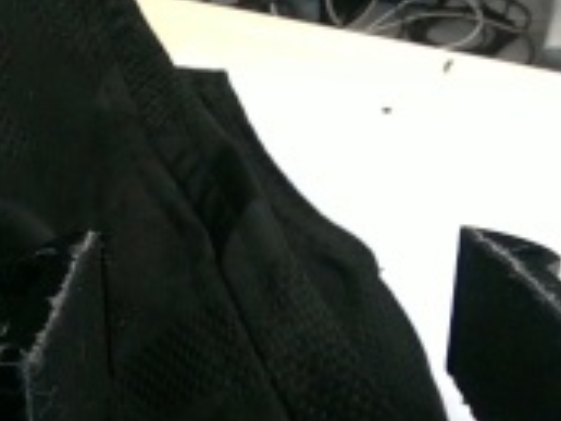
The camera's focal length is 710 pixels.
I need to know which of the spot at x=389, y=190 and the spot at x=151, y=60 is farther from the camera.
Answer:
The spot at x=389, y=190
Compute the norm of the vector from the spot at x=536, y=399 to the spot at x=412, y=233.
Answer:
118 mm
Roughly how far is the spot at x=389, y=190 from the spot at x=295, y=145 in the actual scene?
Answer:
36 mm
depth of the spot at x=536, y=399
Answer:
81 mm
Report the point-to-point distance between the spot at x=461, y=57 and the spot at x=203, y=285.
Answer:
230 mm
